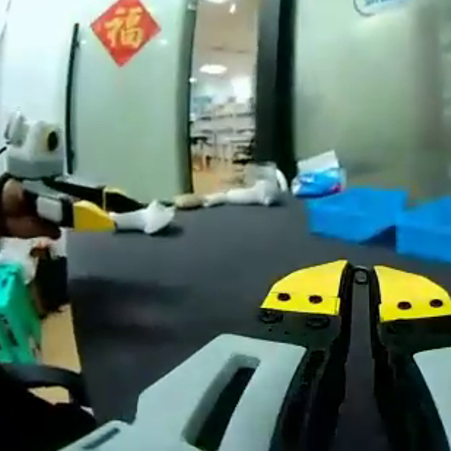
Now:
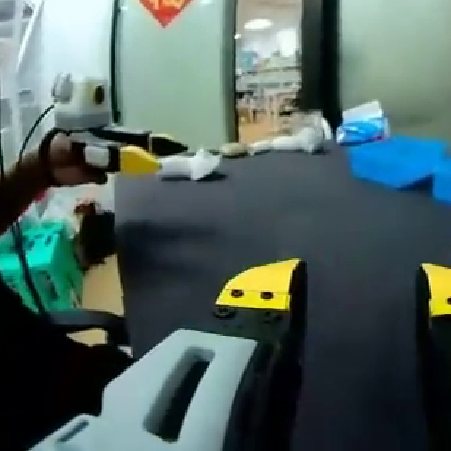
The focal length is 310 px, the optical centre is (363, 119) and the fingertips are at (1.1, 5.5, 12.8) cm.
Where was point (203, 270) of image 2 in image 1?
[158, 331]
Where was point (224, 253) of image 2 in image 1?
[180, 312]
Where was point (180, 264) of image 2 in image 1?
[133, 325]
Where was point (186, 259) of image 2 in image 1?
[139, 318]
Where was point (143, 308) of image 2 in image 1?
[99, 371]
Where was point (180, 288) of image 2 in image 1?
[134, 352]
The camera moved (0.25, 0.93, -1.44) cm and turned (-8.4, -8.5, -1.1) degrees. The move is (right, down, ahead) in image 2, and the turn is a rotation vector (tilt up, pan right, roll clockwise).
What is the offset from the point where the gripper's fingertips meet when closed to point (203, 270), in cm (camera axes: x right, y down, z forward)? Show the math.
Match in image 1: (158, 331)
Lens distortion: too large to triangulate
Depth ~ 24.5 cm
Right of the camera ~ -15.5 cm
Down from the camera ~ 14.7 cm
Offset = (right, down, depth) - fingertips = (-15.5, 14.7, 24.5) - (1.1, 5.5, 12.8) = (-16.6, 9.2, 11.7) cm
If I closed now, would that point be between the fingertips? no
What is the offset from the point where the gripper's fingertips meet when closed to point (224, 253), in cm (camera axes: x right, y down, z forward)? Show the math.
Match in image 1: (180, 312)
Lens distortion: too large to triangulate
Depth ~ 28.2 cm
Right of the camera ~ -14.7 cm
Down from the camera ~ 14.2 cm
Offset = (right, down, depth) - fingertips = (-14.7, 14.2, 28.2) - (1.1, 5.5, 12.8) = (-15.8, 8.7, 15.4) cm
If I closed now, would that point be between the fingertips? no
